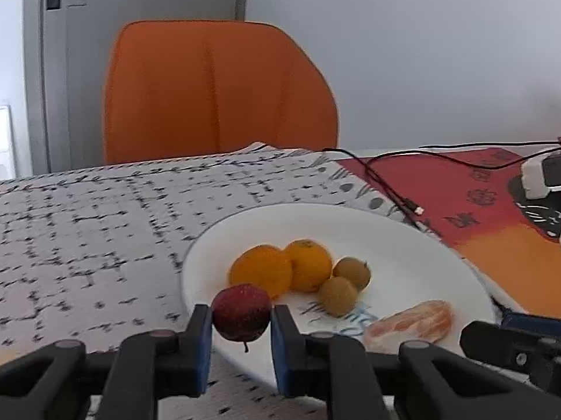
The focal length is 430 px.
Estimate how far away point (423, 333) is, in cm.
23.9
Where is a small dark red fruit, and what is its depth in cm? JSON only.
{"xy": [243, 306], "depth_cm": 14.4}
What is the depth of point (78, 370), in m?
0.085
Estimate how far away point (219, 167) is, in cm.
49.3
